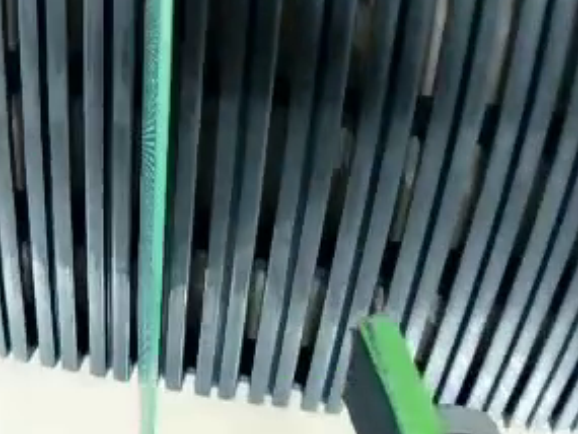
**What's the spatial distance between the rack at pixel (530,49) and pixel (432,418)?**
0.083 meters

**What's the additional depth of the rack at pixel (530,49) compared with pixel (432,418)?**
0.036 meters

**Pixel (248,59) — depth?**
0.162 meters

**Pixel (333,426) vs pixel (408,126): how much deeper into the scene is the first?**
0.067 meters

